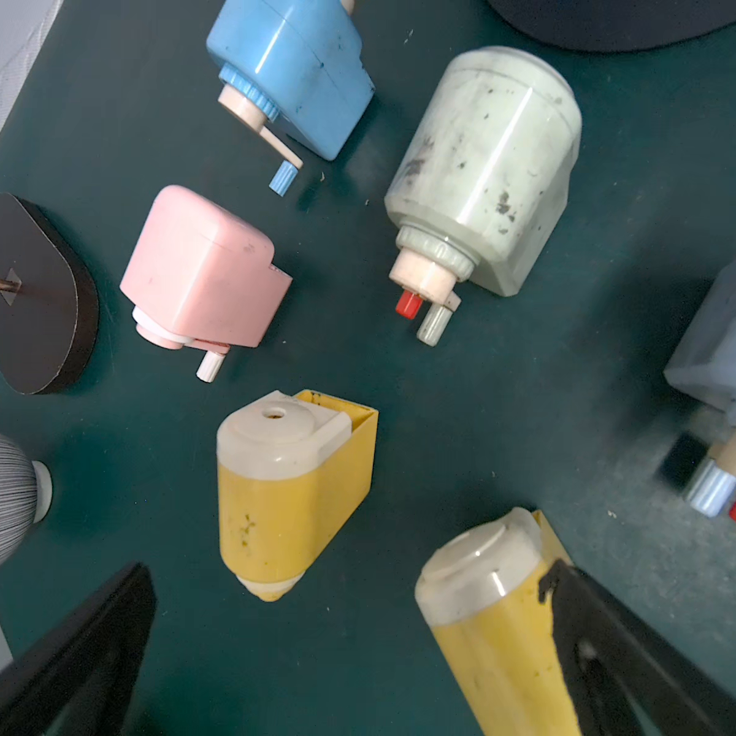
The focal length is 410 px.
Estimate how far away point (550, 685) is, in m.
0.120
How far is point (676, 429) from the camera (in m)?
0.179
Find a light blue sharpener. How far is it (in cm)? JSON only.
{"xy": [284, 47], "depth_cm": 19.8}
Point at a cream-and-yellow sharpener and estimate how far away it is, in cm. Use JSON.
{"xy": [297, 443], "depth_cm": 16.3}
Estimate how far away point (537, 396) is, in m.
0.202
